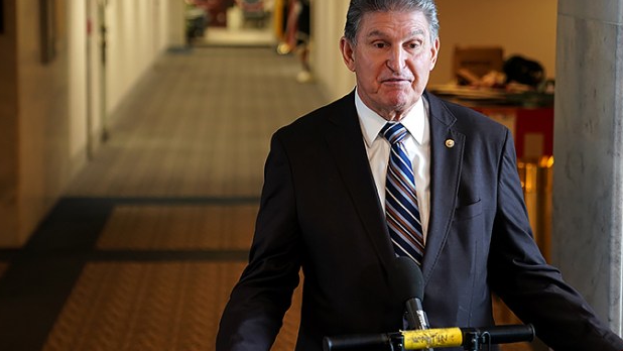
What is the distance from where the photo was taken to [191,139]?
14.0 meters

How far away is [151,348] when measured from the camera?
6257 mm

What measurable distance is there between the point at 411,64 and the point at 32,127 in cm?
670

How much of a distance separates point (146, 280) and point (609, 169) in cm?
483

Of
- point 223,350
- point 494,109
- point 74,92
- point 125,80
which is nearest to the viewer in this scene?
point 223,350

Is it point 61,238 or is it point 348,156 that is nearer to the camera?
point 348,156

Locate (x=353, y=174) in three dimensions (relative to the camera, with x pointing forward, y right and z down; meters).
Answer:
(2.62, 0.08, 0.00)

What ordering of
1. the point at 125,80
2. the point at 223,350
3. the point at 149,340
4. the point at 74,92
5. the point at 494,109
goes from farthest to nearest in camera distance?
the point at 125,80 > the point at 74,92 > the point at 494,109 > the point at 149,340 > the point at 223,350

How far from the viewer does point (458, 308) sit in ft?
8.55

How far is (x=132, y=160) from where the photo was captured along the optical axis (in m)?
12.4

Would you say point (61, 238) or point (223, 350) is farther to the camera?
point (61, 238)

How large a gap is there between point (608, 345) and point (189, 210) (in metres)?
7.51

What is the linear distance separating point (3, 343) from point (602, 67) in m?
4.03

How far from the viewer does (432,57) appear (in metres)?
2.53

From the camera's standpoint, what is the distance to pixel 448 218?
2.58 m

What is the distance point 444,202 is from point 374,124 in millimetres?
219

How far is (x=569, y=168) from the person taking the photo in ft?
11.5

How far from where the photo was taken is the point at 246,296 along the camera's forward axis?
2.63 m

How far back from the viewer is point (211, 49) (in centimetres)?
2818

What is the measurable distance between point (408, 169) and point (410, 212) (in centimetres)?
9

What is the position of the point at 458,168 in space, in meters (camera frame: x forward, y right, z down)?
(2.62, 0.30, -0.01)

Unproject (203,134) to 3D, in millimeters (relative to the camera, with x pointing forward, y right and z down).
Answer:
(14400, -1206, -454)

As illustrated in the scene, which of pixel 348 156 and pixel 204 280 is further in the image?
pixel 204 280
